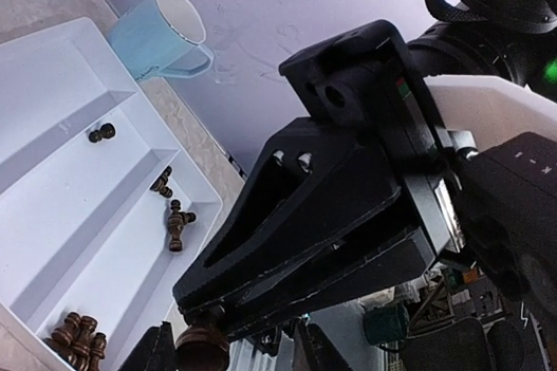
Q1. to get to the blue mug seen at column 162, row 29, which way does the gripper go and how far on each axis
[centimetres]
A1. 6.6cm to the left; 4.6cm up; 31.2cm forward

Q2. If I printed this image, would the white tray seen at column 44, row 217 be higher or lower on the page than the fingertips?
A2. higher

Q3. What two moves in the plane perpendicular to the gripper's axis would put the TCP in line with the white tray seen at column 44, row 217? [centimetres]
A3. 14.9cm to the left; 7.8cm down

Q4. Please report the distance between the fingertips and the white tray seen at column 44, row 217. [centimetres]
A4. about 23.5cm

